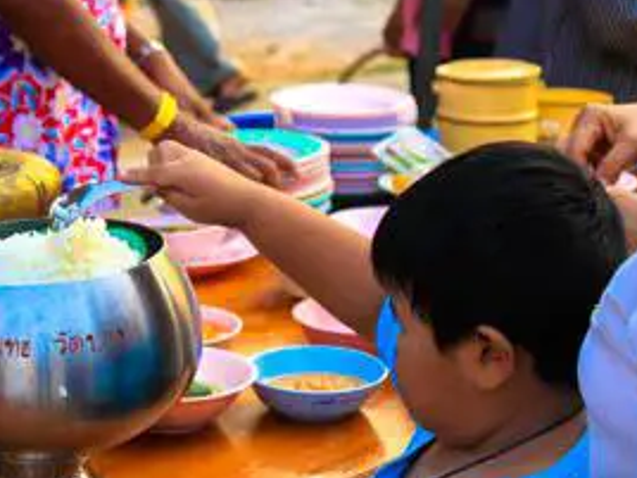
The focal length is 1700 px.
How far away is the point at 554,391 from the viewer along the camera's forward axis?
61.2 inches

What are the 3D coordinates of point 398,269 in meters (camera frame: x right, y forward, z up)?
(0.07, 1.54, -0.03)

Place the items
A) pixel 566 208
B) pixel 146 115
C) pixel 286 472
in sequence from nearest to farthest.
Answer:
pixel 566 208 < pixel 286 472 < pixel 146 115

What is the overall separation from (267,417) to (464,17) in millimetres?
2301

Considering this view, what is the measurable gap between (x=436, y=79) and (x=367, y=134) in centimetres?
18

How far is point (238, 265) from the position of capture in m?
2.66

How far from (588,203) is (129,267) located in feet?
1.63

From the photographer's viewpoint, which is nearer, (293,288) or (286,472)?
(286,472)

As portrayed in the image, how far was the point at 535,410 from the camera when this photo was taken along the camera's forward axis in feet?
5.10

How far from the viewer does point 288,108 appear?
9.75 ft

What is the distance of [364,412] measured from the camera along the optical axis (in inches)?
84.3

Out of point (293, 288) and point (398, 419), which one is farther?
point (293, 288)

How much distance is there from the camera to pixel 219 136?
2.48 meters

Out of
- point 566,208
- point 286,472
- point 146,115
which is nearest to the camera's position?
point 566,208

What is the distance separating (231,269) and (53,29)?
0.47 metres

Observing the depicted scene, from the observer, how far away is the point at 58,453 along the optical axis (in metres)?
1.77

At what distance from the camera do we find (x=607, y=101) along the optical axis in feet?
9.94

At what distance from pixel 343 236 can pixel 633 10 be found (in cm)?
138

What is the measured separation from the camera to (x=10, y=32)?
256 cm

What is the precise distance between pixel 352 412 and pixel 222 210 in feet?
0.97

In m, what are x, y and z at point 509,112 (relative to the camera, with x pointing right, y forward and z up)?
(0.33, 2.90, 0.22)

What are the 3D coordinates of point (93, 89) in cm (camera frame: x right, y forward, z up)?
(-33, 249, 22)
